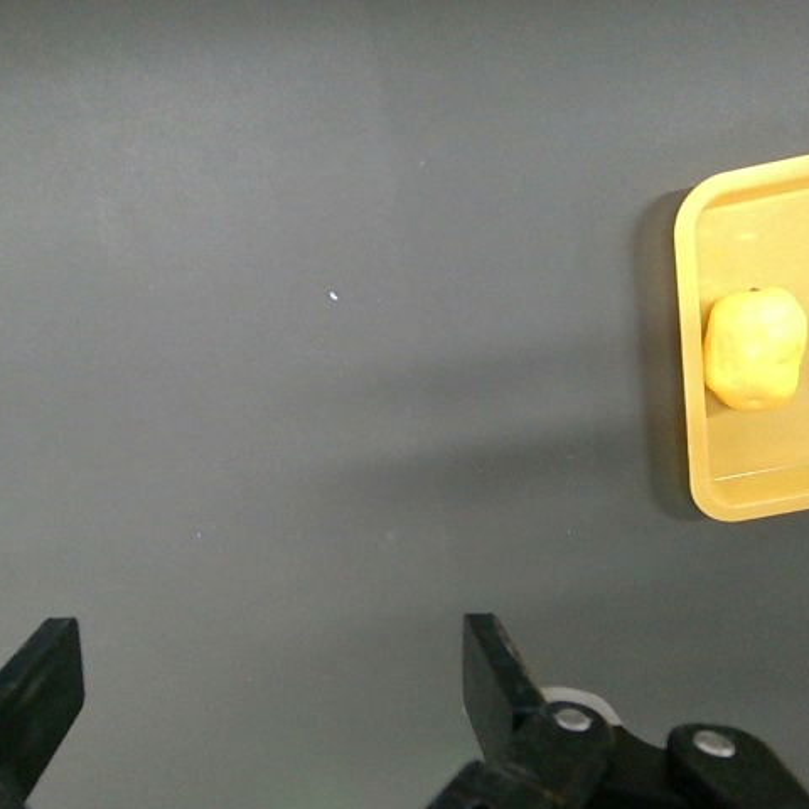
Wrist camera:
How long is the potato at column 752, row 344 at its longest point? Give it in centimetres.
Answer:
8.8 cm
